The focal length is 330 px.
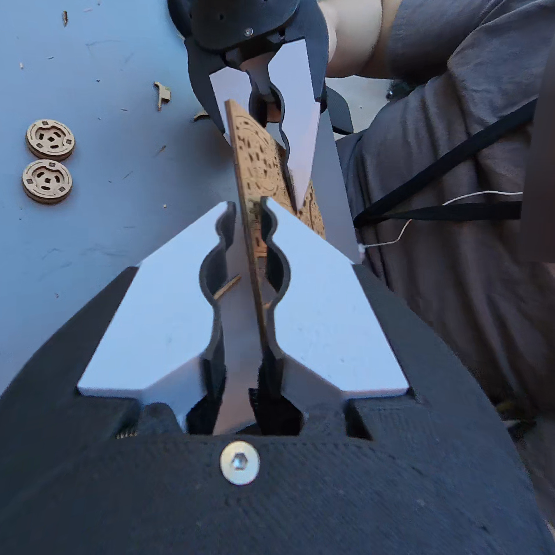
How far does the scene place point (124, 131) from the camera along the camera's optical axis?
225 mm

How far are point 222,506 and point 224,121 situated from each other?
197 millimetres

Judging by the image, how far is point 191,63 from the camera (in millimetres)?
196

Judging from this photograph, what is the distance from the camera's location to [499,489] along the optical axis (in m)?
0.059

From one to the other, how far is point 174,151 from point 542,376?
0.342 m

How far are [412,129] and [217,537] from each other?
1.359ft

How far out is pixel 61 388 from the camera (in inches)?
2.56

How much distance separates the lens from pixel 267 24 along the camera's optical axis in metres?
0.182

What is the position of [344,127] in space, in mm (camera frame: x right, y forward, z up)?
(126, 609, 293)

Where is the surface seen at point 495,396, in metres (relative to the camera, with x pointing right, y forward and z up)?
(0.195, 0.338, -0.102)

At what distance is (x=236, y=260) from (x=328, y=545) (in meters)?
0.224

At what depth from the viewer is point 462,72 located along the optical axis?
1.061ft

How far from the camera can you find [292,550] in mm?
48

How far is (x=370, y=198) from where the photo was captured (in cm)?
39.4

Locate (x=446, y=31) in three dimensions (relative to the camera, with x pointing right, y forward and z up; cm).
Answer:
(18.1, 33.9, 27.0)

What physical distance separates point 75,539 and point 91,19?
1.055 feet

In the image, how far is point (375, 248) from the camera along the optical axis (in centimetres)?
38.6
